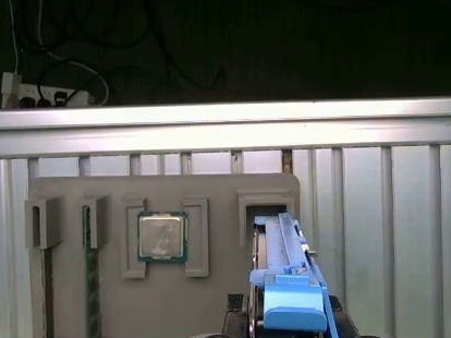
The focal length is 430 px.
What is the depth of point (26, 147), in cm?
33.6
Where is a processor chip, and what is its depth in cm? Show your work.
Pixel: (161, 229)
Edges: (162, 213), (162, 261)
Apparent span = 261 − 213 = 48 px
Real span ≈ 3.6 cm
Depth = focal length × real span / apparent span = 430 × 3.6 / 48 = 32.2 cm
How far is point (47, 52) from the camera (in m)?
1.164
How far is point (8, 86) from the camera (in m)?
1.129
